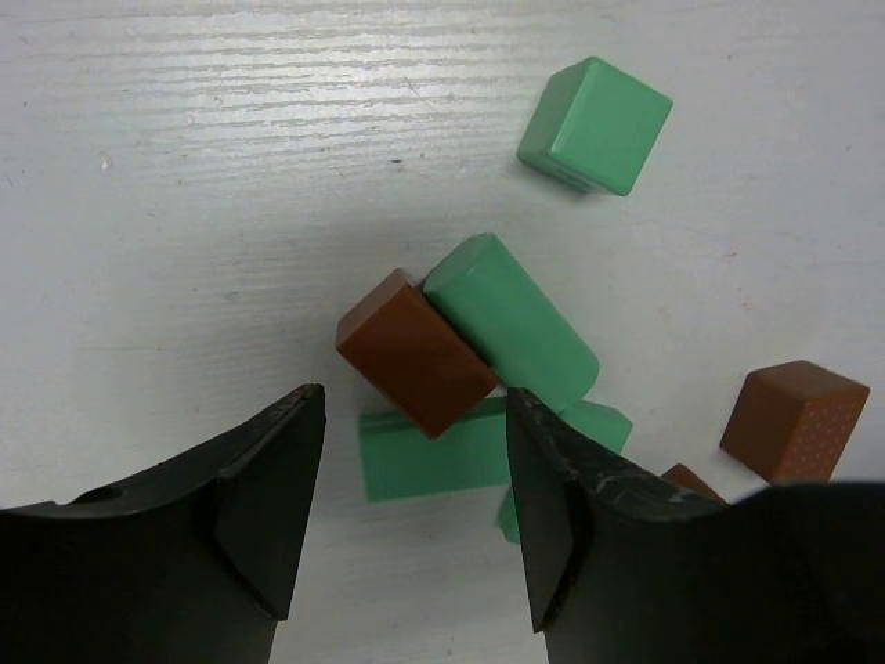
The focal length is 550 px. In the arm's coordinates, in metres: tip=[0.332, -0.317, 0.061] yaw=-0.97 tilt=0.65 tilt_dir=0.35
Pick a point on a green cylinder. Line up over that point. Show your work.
Green cylinder: pixel (480, 287)
Spot straight below the gripper: (404, 376)
Gap right in the image ≈ 0.024 m
Gap up in the image ≈ 0.027 m
Image right, in the arm's axes = (cos(yaw), sin(yaw)) = (cos(-0.97), sin(-0.97)) = (0.565, -0.825)
Image up, in the arm's axes = (-sin(yaw), cos(yaw)) = (0.825, 0.565)
Move = gap right × image right + gap up × image up = 0.024 × (0.565, -0.825) + 0.027 × (0.825, 0.565) = (0.036, -0.005) m
Target = tip + move = (0.332, -0.317) + (0.036, -0.005) = (0.368, -0.322) m
Length of the move = √(0.036² + (-0.005)²) = 0.036 m
Already lined up (within 0.02 m)? 0.036 ≥ 0.02, so no
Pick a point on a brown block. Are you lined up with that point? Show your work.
Brown block: pixel (394, 338)
Spot straight below the gripper: (404, 376)
Gap right in the image ≈ -0.003 m
Gap up in the image ≈ 0.013 m
Image right, in the arm's axes = (cos(yaw), sin(yaw)) = (cos(-0.97), sin(-0.97)) = (0.565, -0.825)
Image up, in the arm's axes = (-sin(yaw), cos(yaw)) = (0.825, 0.565)
Move = gap right × image right + gap up × image up = -0.003 × (0.565, -0.825) + 0.013 × (0.825, 0.565) = (0.009, 0.010) m
Target = tip + move = (0.332, -0.317) + (0.009, 0.010) = (0.341, -0.307) m
Length of the move = √(0.009² + 0.010²) = 0.013 m
Lined up (within 0.02 m)? 0.013 < 0.02, so yes
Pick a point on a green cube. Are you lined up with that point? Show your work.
Green cube: pixel (598, 121)
Spot straight below the gripper: (404, 376)
Gap right in the image ≈ 0.055 m
Gap up in the image ≈ 0.075 m
Image right, in the arm's axes = (cos(yaw), sin(yaw)) = (cos(-0.97), sin(-0.97)) = (0.565, -0.825)
Image up, in the arm's axes = (-sin(yaw), cos(yaw)) = (0.825, 0.565)
Move = gap right × image right + gap up × image up = 0.055 × (0.565, -0.825) + 0.075 × (0.825, 0.565) = (0.093, -0.003) m
Target = tip + move = (0.332, -0.317) + (0.093, -0.003) = (0.425, -0.320) m
Length of the move = √(0.093² + (-0.003)²) = 0.093 m
Lined up (within 0.02 m)? 0.093 ≥ 0.02, so no
